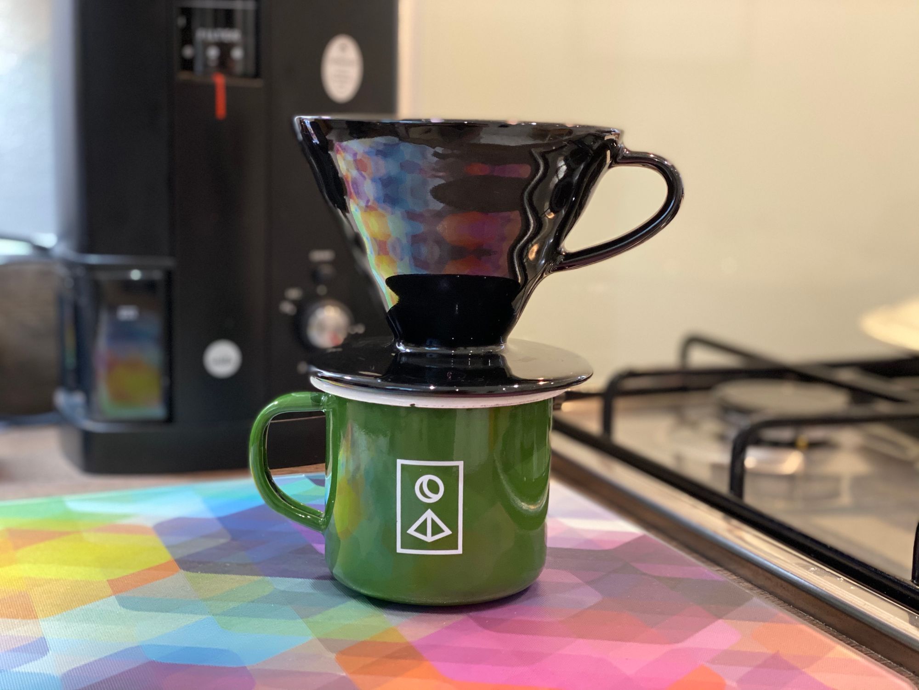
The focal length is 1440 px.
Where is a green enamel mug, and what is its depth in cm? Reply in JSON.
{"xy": [422, 490], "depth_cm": 51.5}
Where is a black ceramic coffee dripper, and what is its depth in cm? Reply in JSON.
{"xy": [467, 213], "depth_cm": 51.0}
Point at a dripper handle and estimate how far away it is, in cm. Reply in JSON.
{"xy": [645, 226], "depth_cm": 53.5}
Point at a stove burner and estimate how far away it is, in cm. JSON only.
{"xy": [779, 405], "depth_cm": 81.5}
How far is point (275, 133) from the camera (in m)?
0.720
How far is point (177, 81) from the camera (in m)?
0.696
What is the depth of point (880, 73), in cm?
93.3
